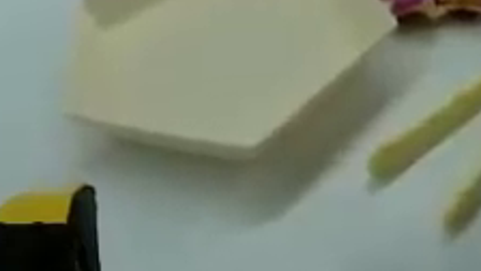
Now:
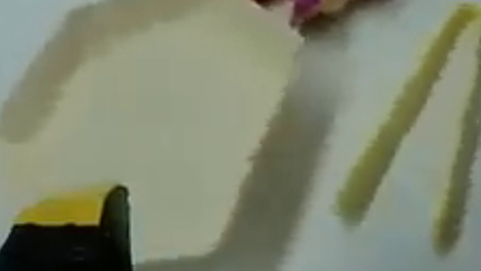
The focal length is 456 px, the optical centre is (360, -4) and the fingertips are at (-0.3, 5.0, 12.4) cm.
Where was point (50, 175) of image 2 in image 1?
[126, 67]
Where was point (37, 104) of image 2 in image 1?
[139, 0]
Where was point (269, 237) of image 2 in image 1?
[297, 172]
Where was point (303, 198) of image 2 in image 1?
[343, 149]
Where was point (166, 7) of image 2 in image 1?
out of view
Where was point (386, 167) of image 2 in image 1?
[426, 150]
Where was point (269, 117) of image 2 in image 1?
[338, 72]
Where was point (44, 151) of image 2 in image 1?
[126, 45]
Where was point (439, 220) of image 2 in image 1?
[452, 211]
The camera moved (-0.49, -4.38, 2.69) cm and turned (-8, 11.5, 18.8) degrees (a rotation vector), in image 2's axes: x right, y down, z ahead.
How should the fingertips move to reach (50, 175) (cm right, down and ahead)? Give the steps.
In image 1: (126, 67)
Lens distortion: too large to triangulate
Depth ≈ 21.9 cm
Right of the camera ≈ -19.3 cm
Down from the camera ≈ 11.1 cm
From the fingertips = (right, down, depth) - fingertips = (-19.3, 11.1, 21.9) - (-0.3, 5.0, 12.4) = (-19.0, 6.1, 9.5) cm
Between the fingers? no
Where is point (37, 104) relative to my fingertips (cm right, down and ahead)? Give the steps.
In image 1: (139, 0)
Lens distortion: too large to triangulate
Depth ≈ 24.9 cm
Right of the camera ≈ -22.2 cm
Down from the camera ≈ 7.4 cm
From the fingertips = (right, down, depth) - fingertips = (-22.2, 7.4, 24.9) - (-0.3, 5.0, 12.4) = (-21.9, 2.4, 12.5) cm
Between the fingers? no
